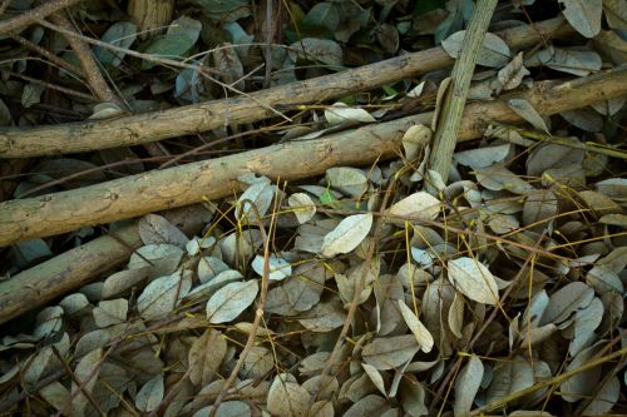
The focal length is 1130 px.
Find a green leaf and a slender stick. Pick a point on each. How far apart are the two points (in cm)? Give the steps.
Green leaf: at (173, 40), depth ≈ 142.4 cm
Slender stick: at (87, 61), depth ≈ 137.4 cm
Gap across the image ≈ 10.4 cm
Depth gap = 142.4 - 137.4 = 5.0 cm
Distance = √(gap across the image² + depth gap²) = √(10.4² + 5.0²) = 11.5 cm
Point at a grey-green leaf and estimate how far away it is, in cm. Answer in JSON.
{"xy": [231, 301], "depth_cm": 124.4}
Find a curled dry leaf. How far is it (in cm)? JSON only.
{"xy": [473, 281], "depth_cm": 122.9}
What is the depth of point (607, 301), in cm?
124.3
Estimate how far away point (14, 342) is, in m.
1.260
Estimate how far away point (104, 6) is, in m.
1.452
